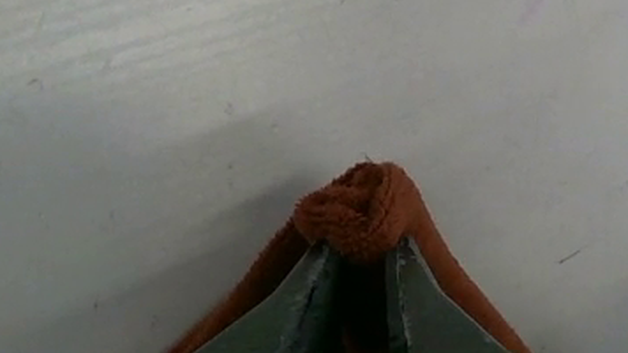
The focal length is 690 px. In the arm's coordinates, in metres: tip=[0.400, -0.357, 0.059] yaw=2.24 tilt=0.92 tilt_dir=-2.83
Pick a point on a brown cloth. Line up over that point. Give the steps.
Brown cloth: pixel (358, 203)
Spot straight below the gripper: (303, 217)
Gap right in the picture ≈ -0.003 m
Gap up in the picture ≈ 0.009 m
Picture right, in the arm's axes = (cos(yaw), sin(yaw)) = (cos(2.24), sin(2.24)) = (-0.620, 0.784)
Picture up, in the arm's axes = (-sin(yaw), cos(yaw)) = (-0.784, -0.620)
Move = gap right · picture right + gap up · picture up = -0.003 · (-0.620, 0.784) + 0.009 · (-0.784, -0.620) = (-0.005, -0.008) m
New position = tip + move = (0.400, -0.357) + (-0.005, -0.008) = (0.395, -0.365) m
Length of the move = √((-0.005)² + (-0.008)²) = 0.009 m
Lined up to begin with (within 0.02 m)? 0.009 < 0.02, so yes
